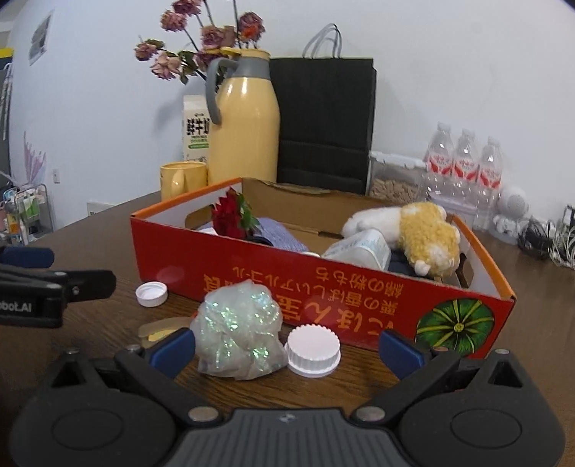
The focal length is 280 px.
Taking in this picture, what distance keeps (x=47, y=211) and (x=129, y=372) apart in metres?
1.893

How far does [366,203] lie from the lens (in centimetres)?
38.0

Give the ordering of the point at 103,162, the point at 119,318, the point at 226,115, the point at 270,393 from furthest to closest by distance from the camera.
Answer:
the point at 103,162
the point at 226,115
the point at 119,318
the point at 270,393

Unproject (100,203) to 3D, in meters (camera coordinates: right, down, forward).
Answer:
(-0.835, -0.157, 1.077)

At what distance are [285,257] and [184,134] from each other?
527 millimetres

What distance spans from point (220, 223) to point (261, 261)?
2.79 inches

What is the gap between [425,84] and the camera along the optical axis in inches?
21.18

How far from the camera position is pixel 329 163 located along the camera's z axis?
0.576m

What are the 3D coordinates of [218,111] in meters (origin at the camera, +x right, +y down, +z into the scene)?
(-0.119, -0.216, 0.456)

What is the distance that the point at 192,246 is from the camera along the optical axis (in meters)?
0.214

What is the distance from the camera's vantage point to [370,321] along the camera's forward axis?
18.5 centimetres

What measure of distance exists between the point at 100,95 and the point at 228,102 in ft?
2.907

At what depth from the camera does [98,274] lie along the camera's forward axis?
0.145 meters

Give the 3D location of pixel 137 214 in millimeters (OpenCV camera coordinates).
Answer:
(-140, -21, 240)

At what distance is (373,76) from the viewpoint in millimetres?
491

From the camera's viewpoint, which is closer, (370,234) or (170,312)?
(170,312)

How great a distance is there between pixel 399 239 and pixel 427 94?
0.473 metres

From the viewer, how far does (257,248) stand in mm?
193

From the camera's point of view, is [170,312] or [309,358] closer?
[309,358]

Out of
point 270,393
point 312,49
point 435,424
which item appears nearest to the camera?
point 435,424

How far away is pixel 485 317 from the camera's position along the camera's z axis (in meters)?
0.152

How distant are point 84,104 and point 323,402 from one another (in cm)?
143.0

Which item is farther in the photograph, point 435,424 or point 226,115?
point 226,115
